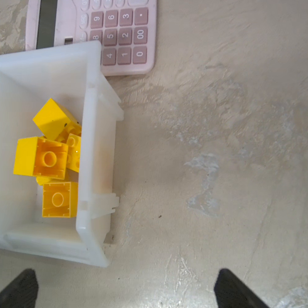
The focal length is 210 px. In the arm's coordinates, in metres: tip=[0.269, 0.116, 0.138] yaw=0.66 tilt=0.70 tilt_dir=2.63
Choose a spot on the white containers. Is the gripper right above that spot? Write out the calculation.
White containers: pixel (39, 60)
Where the gripper would land: (162, 239)
Gap right in the picture: about -0.091 m
Gap up in the picture: about 0.150 m
Picture right, in the arm's axes = (cos(yaw), sin(yaw)) = (cos(0.66), sin(0.66)) = (0.790, 0.613)
Picture up, in the arm's axes = (-sin(yaw), cos(yaw)) = (-0.613, 0.790)
Move = gap right * picture right + gap up * picture up = -0.091 * (0.790, 0.613) + 0.150 * (-0.613, 0.790) = (-0.164, 0.063) m
Target = tip + move = (0.269, 0.116) + (-0.164, 0.063) = (0.105, 0.179) m
Length of the move = sqrt((-0.164)^2 + 0.063^2) = 0.176 m
Lined up (within 0.02 m)? 0.176 >= 0.02, so no
